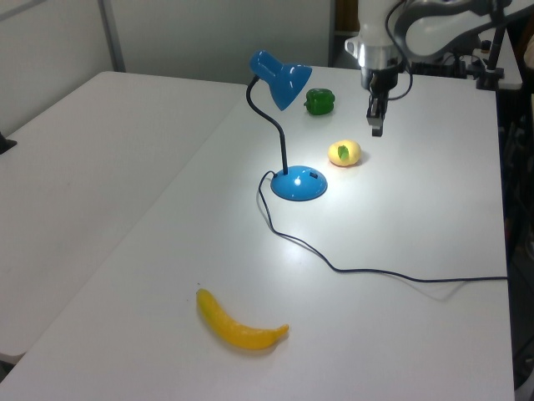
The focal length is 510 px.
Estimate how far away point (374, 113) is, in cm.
104.8
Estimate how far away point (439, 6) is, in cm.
83.2
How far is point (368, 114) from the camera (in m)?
1.049
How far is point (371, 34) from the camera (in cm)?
95.8
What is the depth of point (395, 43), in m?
0.970
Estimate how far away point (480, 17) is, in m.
0.815
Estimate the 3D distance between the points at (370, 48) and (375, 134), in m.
0.218
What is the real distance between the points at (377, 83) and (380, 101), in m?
0.039
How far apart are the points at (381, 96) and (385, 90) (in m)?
0.020
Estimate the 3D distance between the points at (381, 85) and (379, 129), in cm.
12.3
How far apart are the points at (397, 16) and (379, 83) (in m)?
0.136
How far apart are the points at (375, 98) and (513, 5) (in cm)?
31.1
